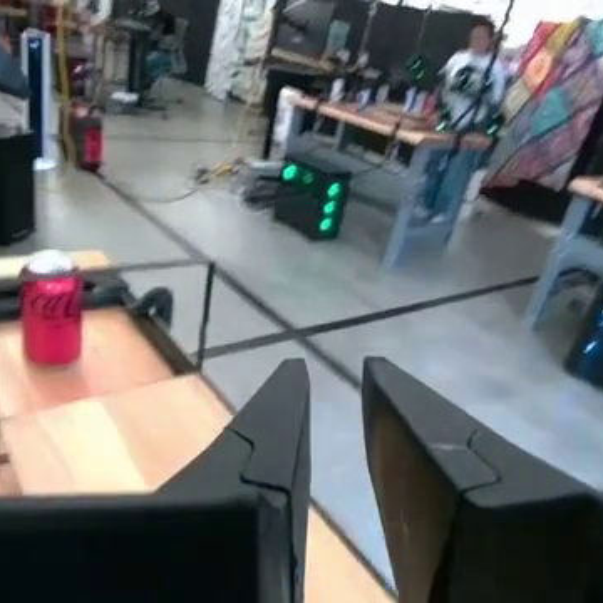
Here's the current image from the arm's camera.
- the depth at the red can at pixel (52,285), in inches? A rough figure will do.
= 22
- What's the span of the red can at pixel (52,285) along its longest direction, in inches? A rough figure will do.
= 5
